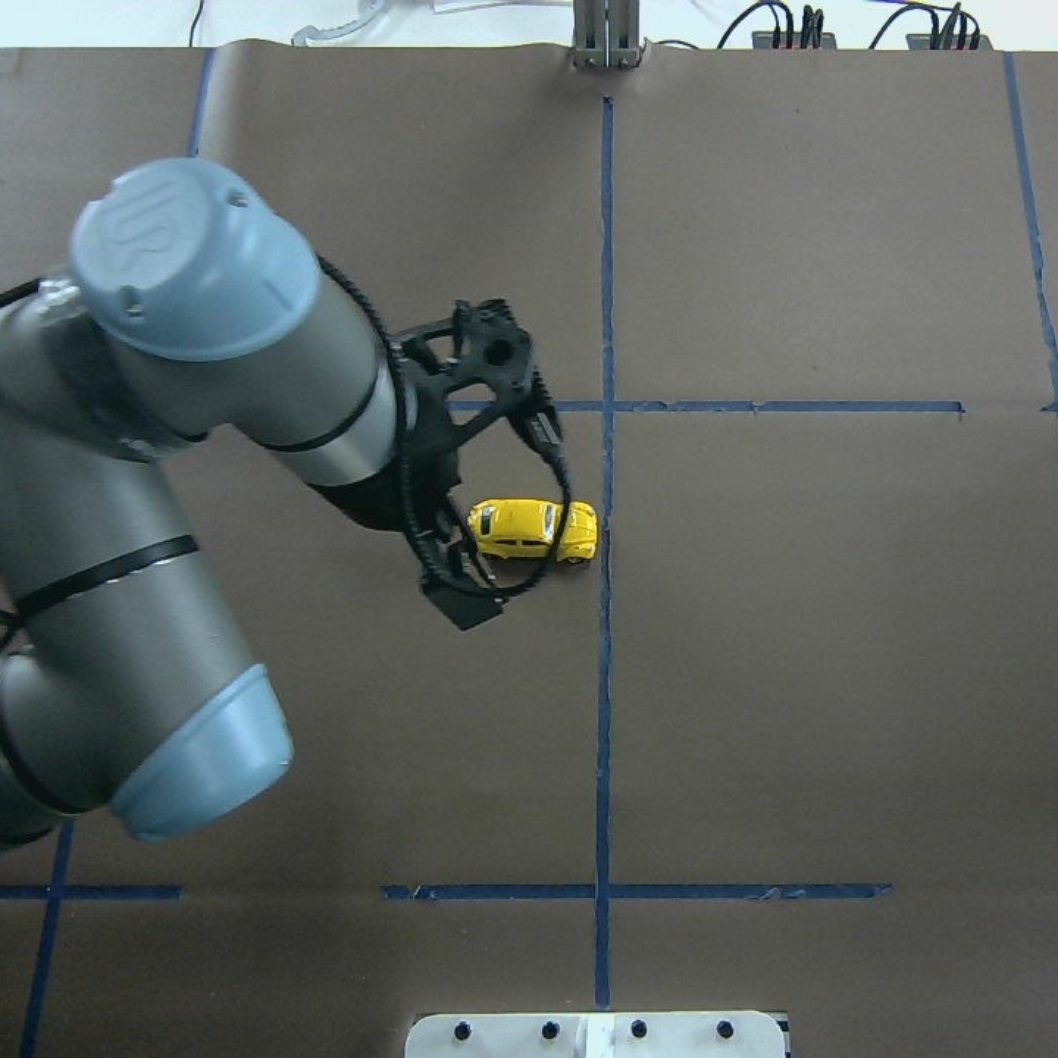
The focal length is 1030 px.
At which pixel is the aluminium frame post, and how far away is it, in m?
(606, 34), 0.991 m
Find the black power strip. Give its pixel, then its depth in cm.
(760, 27), 118.5 cm
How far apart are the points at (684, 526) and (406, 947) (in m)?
0.386
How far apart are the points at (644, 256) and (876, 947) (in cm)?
61.6
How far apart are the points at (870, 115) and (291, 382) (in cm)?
78.4
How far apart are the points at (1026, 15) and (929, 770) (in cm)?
91.8
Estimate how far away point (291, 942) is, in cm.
74.1
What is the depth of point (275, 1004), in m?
0.728
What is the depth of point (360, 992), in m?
0.733
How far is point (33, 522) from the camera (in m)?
0.399
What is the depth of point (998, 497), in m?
0.874
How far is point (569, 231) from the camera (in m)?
0.969
